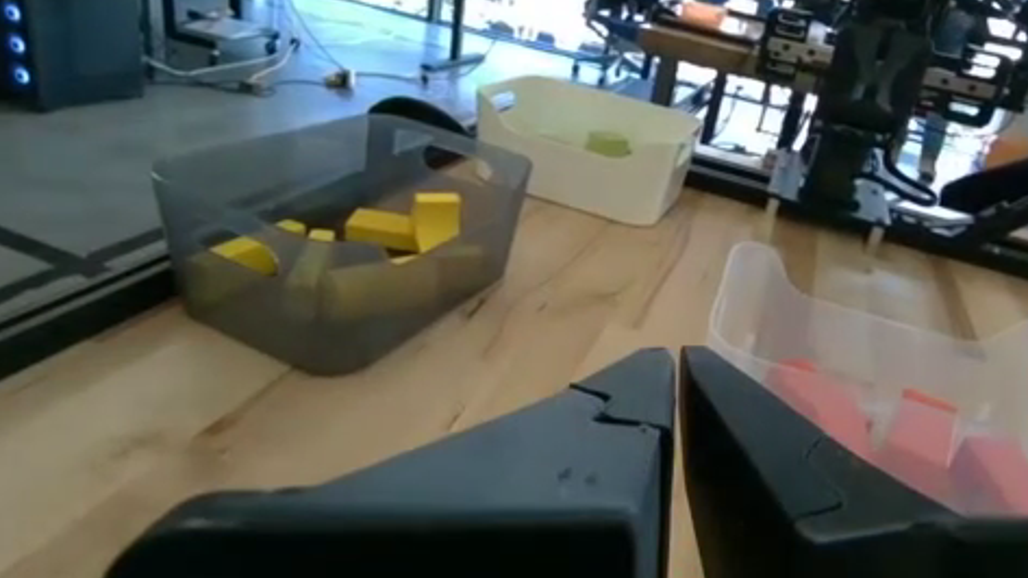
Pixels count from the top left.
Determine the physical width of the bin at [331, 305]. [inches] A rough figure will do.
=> Approx. 8 inches.
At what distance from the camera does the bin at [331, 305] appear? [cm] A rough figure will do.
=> Approx. 34 centimeters.
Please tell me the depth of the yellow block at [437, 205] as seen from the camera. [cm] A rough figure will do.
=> Approx. 47 centimeters.
